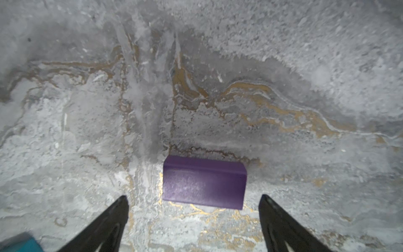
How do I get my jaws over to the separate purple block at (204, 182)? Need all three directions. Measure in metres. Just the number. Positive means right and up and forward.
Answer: (0.006, 0.007, 0.011)
